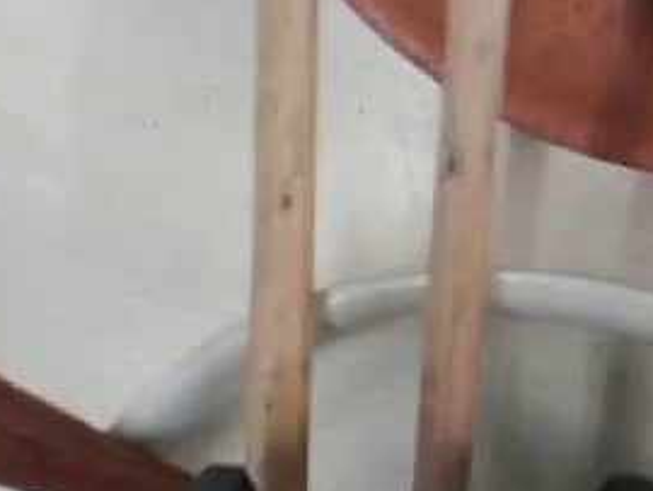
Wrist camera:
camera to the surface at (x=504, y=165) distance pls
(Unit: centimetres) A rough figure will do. 18
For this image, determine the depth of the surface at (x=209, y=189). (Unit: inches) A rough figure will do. 8
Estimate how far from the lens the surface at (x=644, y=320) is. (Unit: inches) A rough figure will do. 5
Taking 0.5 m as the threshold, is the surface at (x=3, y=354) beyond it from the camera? Nope
